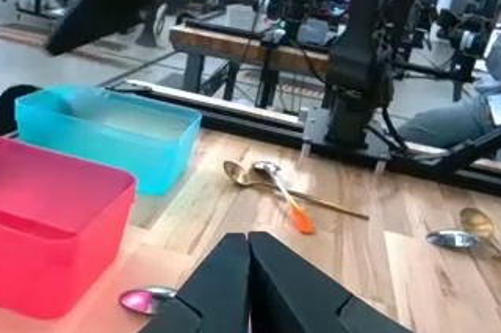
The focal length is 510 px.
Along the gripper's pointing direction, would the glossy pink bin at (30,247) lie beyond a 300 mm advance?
no

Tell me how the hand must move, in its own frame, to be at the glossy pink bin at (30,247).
Go 119 mm left, 97 mm down and 181 mm forward.

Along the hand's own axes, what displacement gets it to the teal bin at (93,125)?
The fingertips will meet the teal bin at (93,125) after a gripper-frame move of 128 mm left, 82 mm down and 413 mm forward.

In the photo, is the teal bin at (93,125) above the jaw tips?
Yes.

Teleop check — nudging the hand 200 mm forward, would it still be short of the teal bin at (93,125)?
yes

